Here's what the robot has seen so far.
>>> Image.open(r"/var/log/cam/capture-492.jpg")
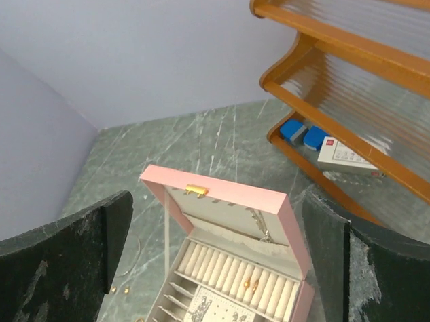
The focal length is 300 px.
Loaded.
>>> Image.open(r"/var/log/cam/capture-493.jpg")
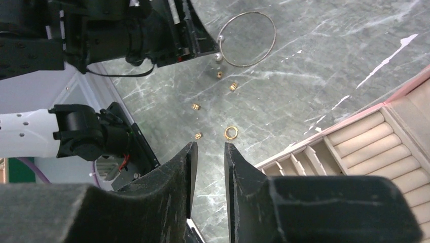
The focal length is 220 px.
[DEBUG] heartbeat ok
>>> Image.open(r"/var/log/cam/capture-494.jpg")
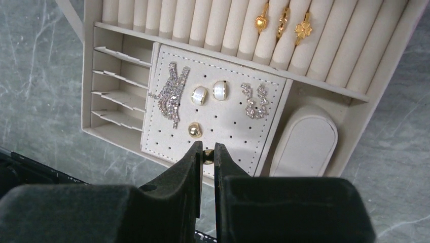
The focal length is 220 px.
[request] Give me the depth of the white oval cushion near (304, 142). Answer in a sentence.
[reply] The camera is separated from the white oval cushion near (304, 142) by 150mm.
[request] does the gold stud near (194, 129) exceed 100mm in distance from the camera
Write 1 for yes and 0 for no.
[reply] 1
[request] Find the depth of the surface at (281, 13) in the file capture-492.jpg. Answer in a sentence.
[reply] By my estimate, the surface at (281, 13) in the file capture-492.jpg is 406mm from the camera.
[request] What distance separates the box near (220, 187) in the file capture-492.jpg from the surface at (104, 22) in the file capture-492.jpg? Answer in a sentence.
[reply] The vector from the box near (220, 187) in the file capture-492.jpg to the surface at (104, 22) in the file capture-492.jpg has a length of 531mm.
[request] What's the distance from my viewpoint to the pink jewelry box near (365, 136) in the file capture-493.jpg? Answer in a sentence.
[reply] The pink jewelry box near (365, 136) in the file capture-493.jpg lies at roughly 236mm from the camera.
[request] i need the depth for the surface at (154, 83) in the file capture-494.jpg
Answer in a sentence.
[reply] The surface at (154, 83) in the file capture-494.jpg is at a depth of 183mm.
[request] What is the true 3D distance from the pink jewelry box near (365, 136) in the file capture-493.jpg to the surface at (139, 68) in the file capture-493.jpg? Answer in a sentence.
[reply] The straight-line distance between the pink jewelry box near (365, 136) in the file capture-493.jpg and the surface at (139, 68) in the file capture-493.jpg is 458mm.
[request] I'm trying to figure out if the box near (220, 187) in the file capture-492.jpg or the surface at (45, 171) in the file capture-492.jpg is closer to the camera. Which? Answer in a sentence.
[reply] Comparing the box near (220, 187) in the file capture-492.jpg with the surface at (45, 171) in the file capture-492.jpg, the nearer to the camera is the box near (220, 187) in the file capture-492.jpg.
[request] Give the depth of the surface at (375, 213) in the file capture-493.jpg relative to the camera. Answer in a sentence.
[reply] The z-distance from the camera to the surface at (375, 213) in the file capture-493.jpg is 31mm.
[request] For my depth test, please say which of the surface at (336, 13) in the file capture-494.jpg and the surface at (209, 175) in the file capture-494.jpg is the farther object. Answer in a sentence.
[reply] In terms of distance to the camera, between the surface at (336, 13) in the file capture-494.jpg and the surface at (209, 175) in the file capture-494.jpg the larger belongs to the surface at (209, 175) in the file capture-494.jpg.
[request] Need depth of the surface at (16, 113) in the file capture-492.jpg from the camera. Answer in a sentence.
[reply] The image puts the surface at (16, 113) in the file capture-492.jpg at a depth of 858mm.
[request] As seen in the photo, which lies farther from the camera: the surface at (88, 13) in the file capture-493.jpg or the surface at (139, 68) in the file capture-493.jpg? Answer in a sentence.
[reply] Between the surface at (88, 13) in the file capture-493.jpg and the surface at (139, 68) in the file capture-493.jpg, the one lying at greater depth is the surface at (139, 68) in the file capture-493.jpg.
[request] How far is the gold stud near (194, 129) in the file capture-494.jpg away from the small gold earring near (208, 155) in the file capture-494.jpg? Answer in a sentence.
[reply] The 3D distance between the gold stud near (194, 129) in the file capture-494.jpg and the small gold earring near (208, 155) in the file capture-494.jpg comes to 43mm.
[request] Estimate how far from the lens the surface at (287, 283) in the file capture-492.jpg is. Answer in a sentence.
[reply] The depth at the surface at (287, 283) in the file capture-492.jpg is 437mm.
